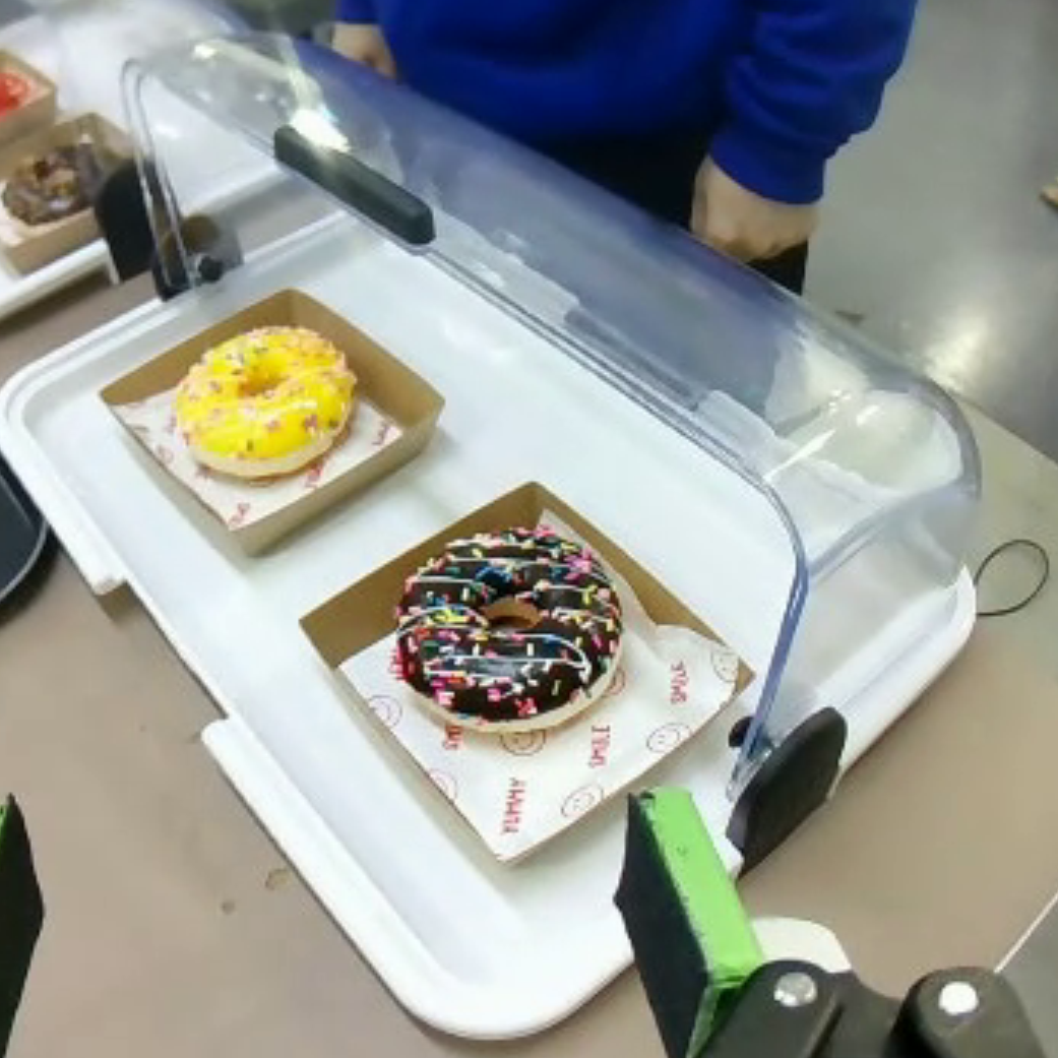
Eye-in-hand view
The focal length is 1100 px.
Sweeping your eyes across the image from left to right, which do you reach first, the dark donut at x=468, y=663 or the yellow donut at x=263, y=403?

the yellow donut

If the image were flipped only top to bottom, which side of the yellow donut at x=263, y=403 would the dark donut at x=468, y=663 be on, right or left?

right

